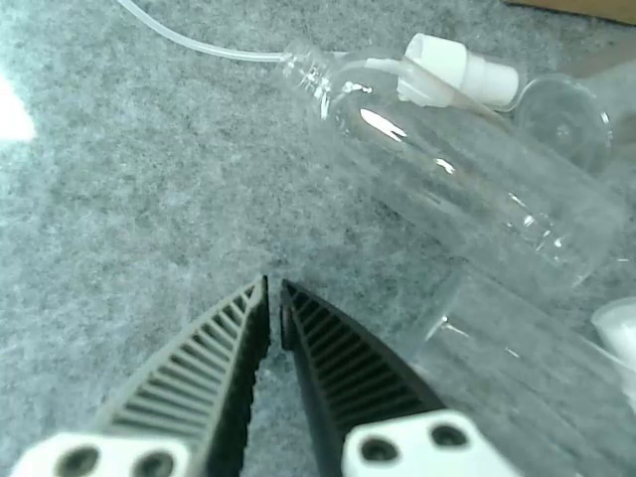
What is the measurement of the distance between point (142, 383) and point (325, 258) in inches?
3.11

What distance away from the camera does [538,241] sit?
0.478 feet

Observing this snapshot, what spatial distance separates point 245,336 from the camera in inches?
4.24

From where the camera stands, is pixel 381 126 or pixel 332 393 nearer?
pixel 332 393

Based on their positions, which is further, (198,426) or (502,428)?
(502,428)

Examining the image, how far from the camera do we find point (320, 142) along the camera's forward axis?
162 mm

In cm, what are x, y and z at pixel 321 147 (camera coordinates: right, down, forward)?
(0.2, -3.4, 16.2)

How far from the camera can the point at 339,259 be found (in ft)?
0.51

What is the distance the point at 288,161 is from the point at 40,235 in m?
0.09

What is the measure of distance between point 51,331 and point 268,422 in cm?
7.8

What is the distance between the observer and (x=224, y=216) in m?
0.16

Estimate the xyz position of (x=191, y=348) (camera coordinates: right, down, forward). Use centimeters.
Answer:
(-2.9, 2.4, 10.2)

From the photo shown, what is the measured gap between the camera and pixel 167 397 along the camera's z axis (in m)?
0.09

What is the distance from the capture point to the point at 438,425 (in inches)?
3.00

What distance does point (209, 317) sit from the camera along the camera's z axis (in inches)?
4.48

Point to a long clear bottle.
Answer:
(457, 170)

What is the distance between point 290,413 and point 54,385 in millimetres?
77
